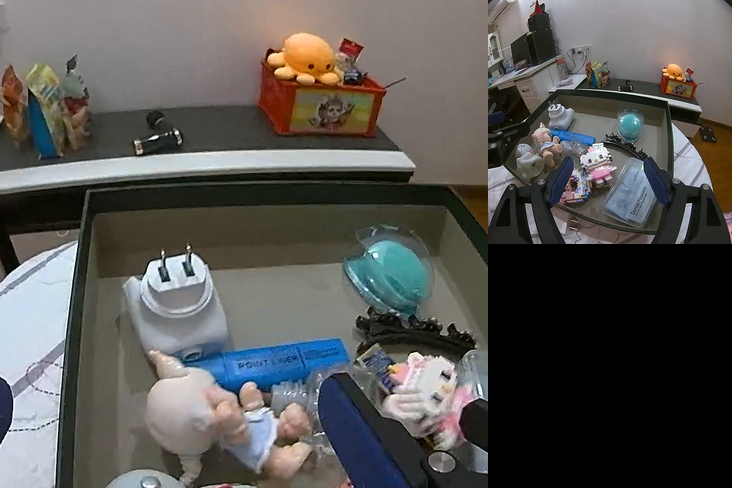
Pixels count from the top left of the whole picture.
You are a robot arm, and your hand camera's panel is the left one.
range to the dark-rimmed tray at 73,360	16 cm.
point 27,372 to the blue marker at 276,361 dist	14 cm.
dist the dark-rimmed tray at 73,360 to the big-headed doll at 217,423	7 cm.
